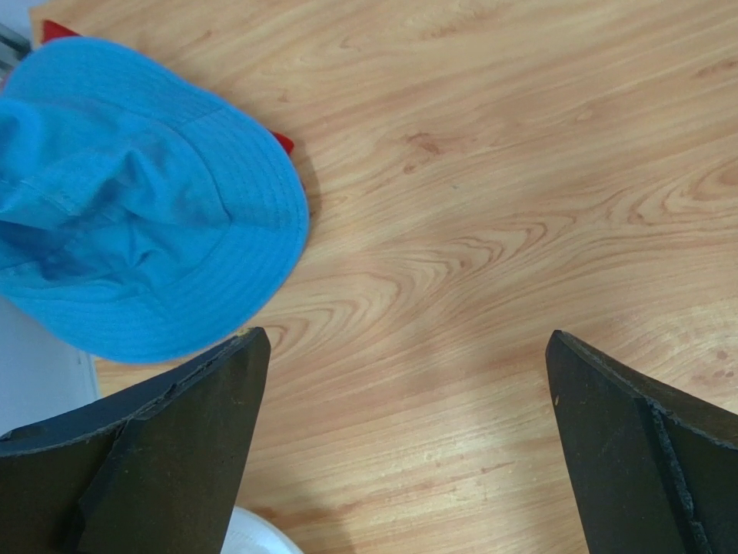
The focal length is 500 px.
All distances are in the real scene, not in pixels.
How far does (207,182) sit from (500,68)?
0.658 ft

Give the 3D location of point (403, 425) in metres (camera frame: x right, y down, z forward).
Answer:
(0.022, 0.095, 0.319)

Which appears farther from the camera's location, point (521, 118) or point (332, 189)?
point (332, 189)

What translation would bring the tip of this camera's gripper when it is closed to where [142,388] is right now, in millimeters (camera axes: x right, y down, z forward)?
(-56, 1, -48)

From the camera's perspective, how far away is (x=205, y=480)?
0.352 ft

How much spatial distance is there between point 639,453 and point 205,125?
30.5 cm

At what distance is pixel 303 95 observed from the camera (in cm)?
36.5

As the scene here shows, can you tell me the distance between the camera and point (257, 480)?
344 mm

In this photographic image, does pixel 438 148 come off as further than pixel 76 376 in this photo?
No

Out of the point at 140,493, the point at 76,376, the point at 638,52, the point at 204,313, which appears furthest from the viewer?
the point at 76,376

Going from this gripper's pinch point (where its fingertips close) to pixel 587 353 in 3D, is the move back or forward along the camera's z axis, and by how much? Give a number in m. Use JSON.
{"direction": "back", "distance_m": 0.031}

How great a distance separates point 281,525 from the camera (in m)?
0.336

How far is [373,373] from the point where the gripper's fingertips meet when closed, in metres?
0.185

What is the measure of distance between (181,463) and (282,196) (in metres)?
0.244

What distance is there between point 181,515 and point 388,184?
0.269m

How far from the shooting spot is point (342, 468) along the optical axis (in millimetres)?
328

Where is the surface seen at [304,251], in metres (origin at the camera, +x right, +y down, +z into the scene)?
(-0.044, -0.017, 0.352)

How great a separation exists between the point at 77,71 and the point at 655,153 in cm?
36.9

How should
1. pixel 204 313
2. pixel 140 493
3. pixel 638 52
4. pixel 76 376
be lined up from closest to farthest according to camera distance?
pixel 140 493 < pixel 638 52 < pixel 204 313 < pixel 76 376

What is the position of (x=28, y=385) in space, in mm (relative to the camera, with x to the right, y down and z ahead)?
(-258, 83, 398)

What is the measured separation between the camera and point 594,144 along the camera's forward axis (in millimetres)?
301

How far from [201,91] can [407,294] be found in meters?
0.195

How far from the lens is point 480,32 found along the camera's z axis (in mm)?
331

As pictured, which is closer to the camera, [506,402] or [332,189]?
[506,402]

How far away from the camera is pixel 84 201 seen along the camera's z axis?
280mm

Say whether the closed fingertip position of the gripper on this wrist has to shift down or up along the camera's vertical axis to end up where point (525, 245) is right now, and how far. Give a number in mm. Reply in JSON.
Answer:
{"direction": "up", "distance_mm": 41}

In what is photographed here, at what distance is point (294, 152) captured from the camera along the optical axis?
362 millimetres
